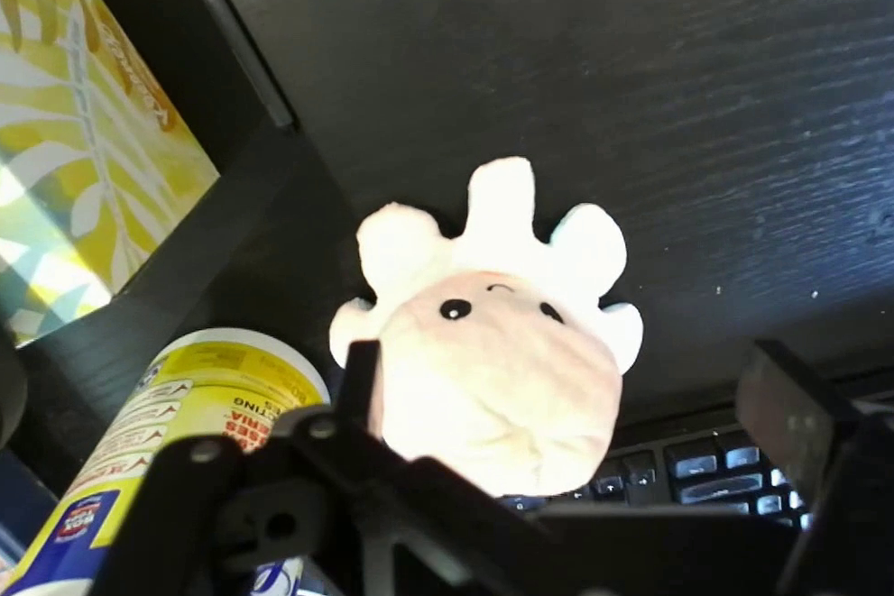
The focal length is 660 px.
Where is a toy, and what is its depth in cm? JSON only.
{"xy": [500, 380], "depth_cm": 25.5}
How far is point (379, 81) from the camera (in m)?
0.30
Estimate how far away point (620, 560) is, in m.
0.09
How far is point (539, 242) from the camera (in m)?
0.32
